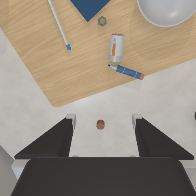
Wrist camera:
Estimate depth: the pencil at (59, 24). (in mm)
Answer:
Around 365 mm
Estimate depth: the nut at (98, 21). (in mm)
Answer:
Around 357 mm
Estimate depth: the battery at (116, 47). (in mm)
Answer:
Around 362 mm
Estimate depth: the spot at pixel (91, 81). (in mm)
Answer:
Around 442 mm
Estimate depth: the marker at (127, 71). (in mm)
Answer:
Around 406 mm
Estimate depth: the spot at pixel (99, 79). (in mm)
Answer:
Around 438 mm
